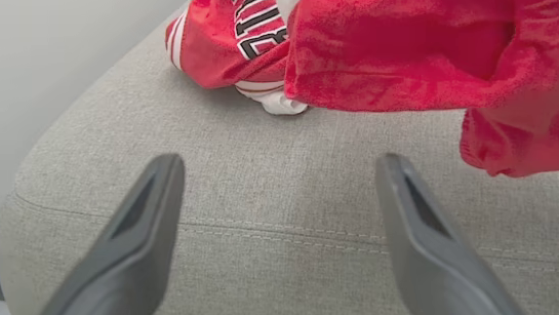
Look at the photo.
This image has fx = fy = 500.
Distance of the spot at pixel <312, 165> from the lens, in m? No need to be exact.

0.34 metres

Distance of the spot at pixel <349, 164> from the lens, in m? No need to be exact.

0.33 metres

Distance of the spot at pixel <481, 71> from the lens, in m? No need to be exact.

0.17 metres

Distance of the spot at pixel <256, 287> from the lens, in m? No need to be exact.

0.32 metres

Distance of the spot at pixel <199, 128> from the lens, in m? No need to be exact.

0.39 metres

Distance of the spot at pixel <53, 132> from the lens, in m? No need to be exact.

0.45 metres

What depth does the camera see the spot at pixel <540, 37> at, in m? No need to be exact.

0.15 metres

How much is the distance from the spot at pixel <481, 71> to the spot at pixel <53, 132>, in m? No need to be exact.

0.39 metres

